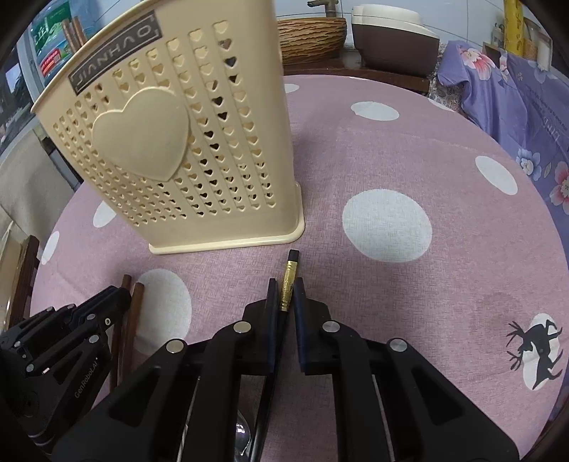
* **farther item, the point at 380,108 vs the point at 442,139:** the point at 380,108
* **farther item, the point at 202,202 vs the point at 409,88:** the point at 409,88
* **farther item, the point at 273,151 vs the point at 287,307:** the point at 287,307
* **depth at the point at 439,312:** 104 millimeters
